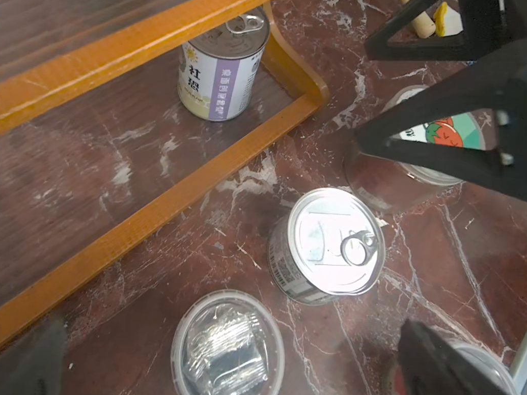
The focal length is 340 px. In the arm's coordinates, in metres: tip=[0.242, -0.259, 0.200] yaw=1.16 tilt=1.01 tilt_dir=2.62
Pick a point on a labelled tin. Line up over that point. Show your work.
Labelled tin: pixel (327, 247)
Going straight down, the gripper lands at: (193, 351)
Gap right in the image: about 0.096 m
Gap up in the image: about 0.063 m
Image right, in the arm's axes = (cos(yaw), sin(yaw)) = (cos(1.16), sin(1.16)) = (0.399, 0.917)
Image up, in the arm's axes = (-sin(yaw), cos(yaw)) = (-0.917, 0.399)
Move = gap right * image right + gap up * image up = 0.096 * (0.399, 0.917) + 0.063 * (-0.917, 0.399) = (-0.019, 0.113) m
New position = tip + move = (0.242, -0.259) + (-0.019, 0.113) = (0.223, -0.146) m
Distance to move = sqrt((-0.019)^2 + 0.113^2) = 0.115 m
Lined up before moving (within 0.02 m)? 0.115 >= 0.02, so no
